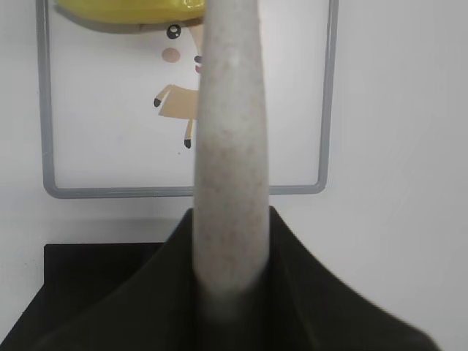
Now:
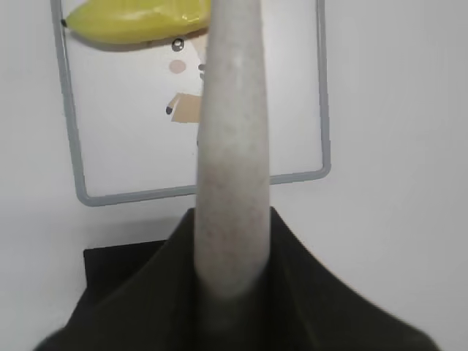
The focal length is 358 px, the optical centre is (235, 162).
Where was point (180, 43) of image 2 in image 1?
[177, 30]
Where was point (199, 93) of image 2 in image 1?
[193, 88]
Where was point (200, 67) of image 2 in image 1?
[197, 59]
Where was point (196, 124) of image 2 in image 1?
[187, 121]
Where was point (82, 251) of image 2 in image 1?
[43, 246]
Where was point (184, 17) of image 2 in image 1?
[185, 2]
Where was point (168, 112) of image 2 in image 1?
[156, 105]
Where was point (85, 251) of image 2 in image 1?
[46, 246]
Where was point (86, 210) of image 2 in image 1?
[53, 201]
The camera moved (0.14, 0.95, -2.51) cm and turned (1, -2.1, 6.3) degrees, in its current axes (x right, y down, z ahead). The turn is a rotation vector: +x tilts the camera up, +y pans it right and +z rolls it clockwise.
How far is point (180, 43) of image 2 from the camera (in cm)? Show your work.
Same point in image 1: (177, 30)
Lens distortion: small
Corrected for the turn = (177, 30) rotated by (-1, 2.1, -6.3) degrees = (177, 44)
Disparity in x = 177 − 180 = -3 px, too small to triangulate
Estimated depth ≈ 29.8 cm
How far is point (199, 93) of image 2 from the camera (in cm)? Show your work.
Same point in image 1: (193, 88)
Lens distortion: small
Corrected for the turn = (193, 88) rotated by (-1, 2.1, -6.3) degrees = (199, 99)
Disparity in y = 99 − 93 = 6 px, too small to triangulate
Estimated depth ≈ 30.4 cm
